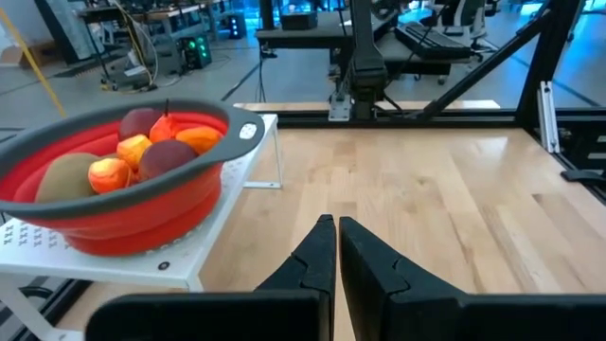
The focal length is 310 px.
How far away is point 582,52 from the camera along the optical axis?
392.7 cm

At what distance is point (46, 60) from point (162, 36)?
182.8 cm

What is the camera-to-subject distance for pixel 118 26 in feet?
14.017

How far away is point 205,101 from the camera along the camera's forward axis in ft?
1.066

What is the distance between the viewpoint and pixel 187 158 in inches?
8.79

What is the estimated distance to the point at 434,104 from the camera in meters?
0.696

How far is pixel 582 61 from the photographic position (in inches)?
144.76

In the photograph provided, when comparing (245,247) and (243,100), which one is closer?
(245,247)

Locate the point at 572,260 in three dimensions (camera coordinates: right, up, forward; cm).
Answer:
(33.3, -10.9, 37.8)

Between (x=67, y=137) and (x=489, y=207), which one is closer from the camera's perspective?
(x=67, y=137)

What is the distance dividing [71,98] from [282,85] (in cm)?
278.3

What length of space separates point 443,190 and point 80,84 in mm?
5416

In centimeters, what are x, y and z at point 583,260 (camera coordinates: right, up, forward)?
(34.7, -10.8, 37.8)

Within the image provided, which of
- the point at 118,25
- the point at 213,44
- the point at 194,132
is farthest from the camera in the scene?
the point at 213,44

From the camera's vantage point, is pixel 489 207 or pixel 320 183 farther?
pixel 320 183

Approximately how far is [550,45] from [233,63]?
473.7cm

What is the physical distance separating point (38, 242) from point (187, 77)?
15.007 feet

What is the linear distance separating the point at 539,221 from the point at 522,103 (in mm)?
345

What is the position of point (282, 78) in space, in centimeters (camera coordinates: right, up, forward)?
(-29.3, 122.7, 394.3)

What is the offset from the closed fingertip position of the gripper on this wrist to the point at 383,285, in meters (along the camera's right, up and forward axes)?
(0.005, -0.003, -0.048)

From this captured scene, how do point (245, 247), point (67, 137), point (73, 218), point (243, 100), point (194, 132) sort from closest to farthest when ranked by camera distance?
1. point (73, 218)
2. point (194, 132)
3. point (67, 137)
4. point (245, 247)
5. point (243, 100)

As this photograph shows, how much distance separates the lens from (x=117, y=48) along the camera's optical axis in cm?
446.0

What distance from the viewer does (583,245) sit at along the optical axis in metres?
0.397

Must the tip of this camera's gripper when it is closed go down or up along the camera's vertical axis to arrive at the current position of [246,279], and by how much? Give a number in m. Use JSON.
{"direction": "down", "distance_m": 0.117}

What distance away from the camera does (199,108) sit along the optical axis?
0.331m

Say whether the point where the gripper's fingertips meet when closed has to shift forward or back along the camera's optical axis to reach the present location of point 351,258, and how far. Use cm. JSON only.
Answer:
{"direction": "back", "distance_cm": 2.6}

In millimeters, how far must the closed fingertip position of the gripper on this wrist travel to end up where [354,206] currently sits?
395
